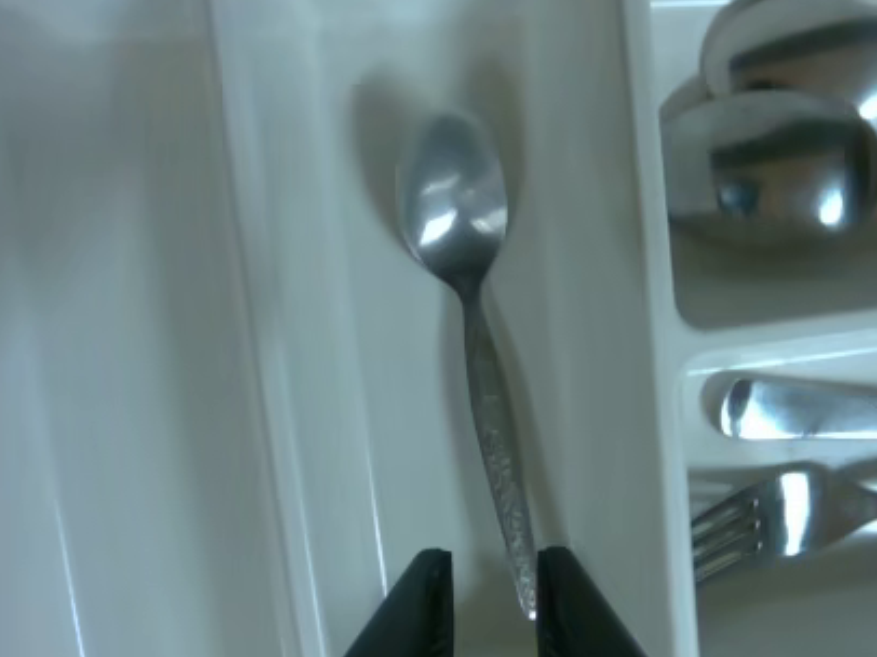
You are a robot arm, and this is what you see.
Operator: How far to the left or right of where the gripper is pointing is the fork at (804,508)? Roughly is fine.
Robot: The lateral offset of the fork at (804,508) from the gripper fingertips is 9 cm right.
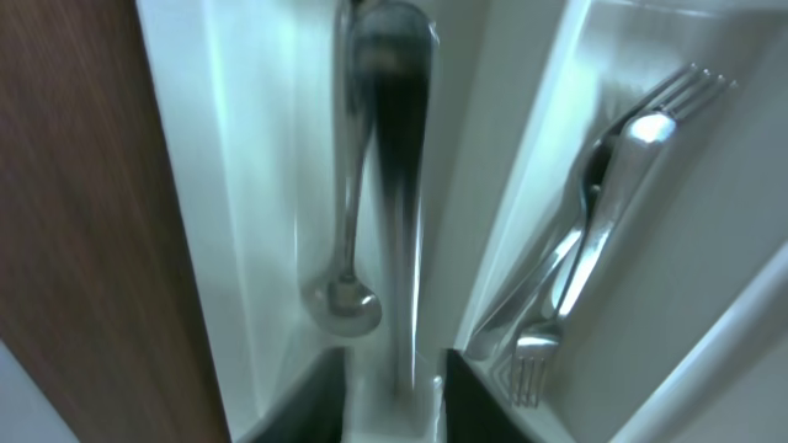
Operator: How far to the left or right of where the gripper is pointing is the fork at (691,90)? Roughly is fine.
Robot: The lateral offset of the fork at (691,90) from the gripper fingertips is 12 cm right.
